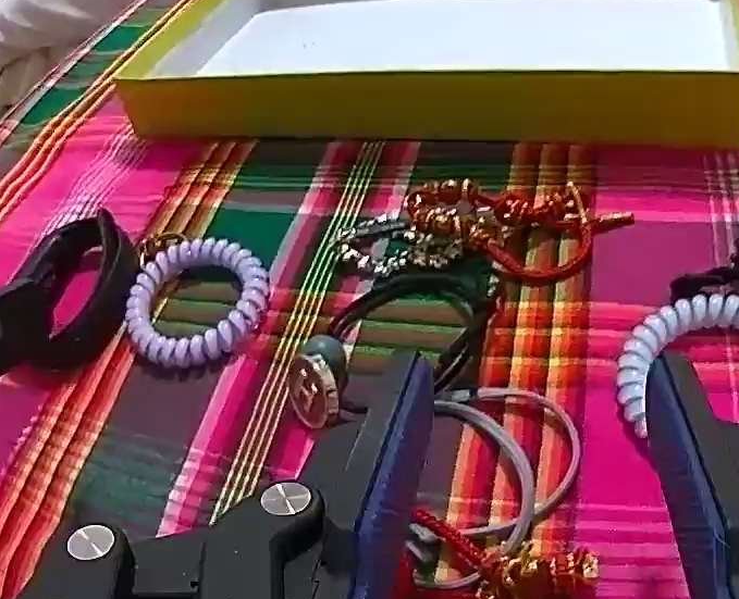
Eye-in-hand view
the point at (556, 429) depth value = 16.3 cm
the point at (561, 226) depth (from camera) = 20.3 cm
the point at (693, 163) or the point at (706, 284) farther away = the point at (693, 163)
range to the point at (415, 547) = 15.2 cm
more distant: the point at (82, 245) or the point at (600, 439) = the point at (82, 245)
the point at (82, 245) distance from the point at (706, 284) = 23.2 cm
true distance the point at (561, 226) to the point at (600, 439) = 7.4 cm
